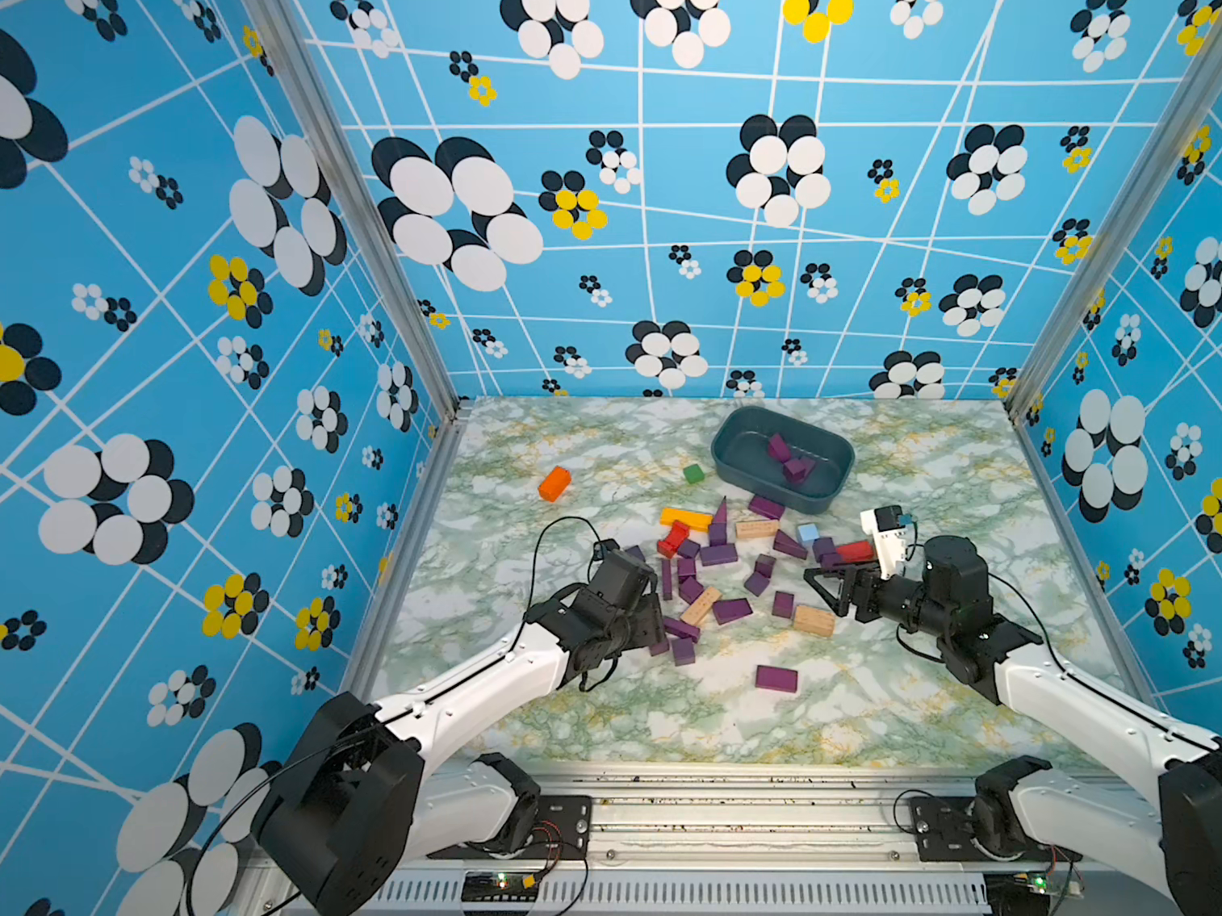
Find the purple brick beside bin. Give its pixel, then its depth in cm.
(761, 506), 105.8 cm
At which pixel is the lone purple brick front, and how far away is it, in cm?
(785, 679), 86.7 cm
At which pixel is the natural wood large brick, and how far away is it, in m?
(807, 619), 0.905 m
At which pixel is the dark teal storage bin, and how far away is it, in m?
(792, 466), 1.084 m
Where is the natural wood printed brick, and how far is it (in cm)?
(747, 529), 102.5 cm
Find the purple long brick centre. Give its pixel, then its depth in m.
(726, 611), 0.937 m
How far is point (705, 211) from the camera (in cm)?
95.7
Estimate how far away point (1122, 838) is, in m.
0.508
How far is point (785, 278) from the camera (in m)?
1.056
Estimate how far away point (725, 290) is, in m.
1.071
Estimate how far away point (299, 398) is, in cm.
82.2
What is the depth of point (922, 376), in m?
1.215
